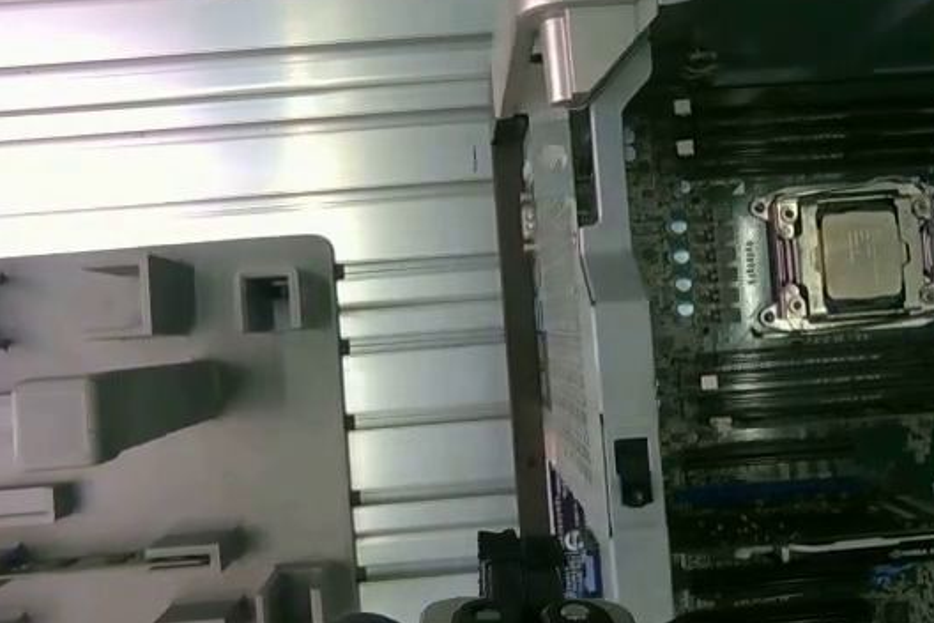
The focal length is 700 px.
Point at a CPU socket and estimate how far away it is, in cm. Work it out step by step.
Pixel: (853, 259)
Opposite edges: (846, 187), (857, 328)
Apparent size = √((857 - 846)² + (328 - 187)²) = 141 px
True size ≈ 7.2 cm
Distance from the camera = focal length × true size / apparent size = 700 × 7.2 / 141 = 35.7 cm
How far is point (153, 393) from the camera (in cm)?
27.9
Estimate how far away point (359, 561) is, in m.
0.36
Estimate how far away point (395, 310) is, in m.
0.37
